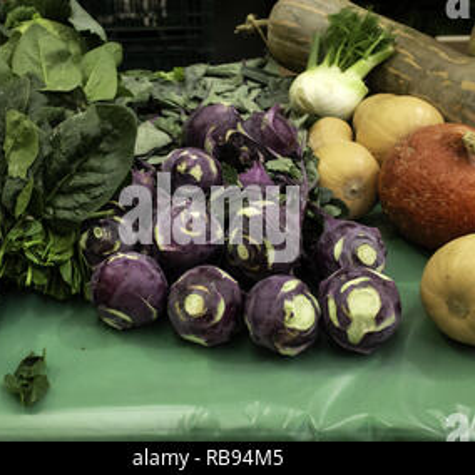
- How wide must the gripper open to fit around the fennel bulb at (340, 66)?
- My estimate is 11.2 cm.
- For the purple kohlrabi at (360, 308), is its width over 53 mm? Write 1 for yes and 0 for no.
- 1
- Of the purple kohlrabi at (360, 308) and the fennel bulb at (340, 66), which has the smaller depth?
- Should be the purple kohlrabi.
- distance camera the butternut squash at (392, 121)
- Approximately 117.2 cm.
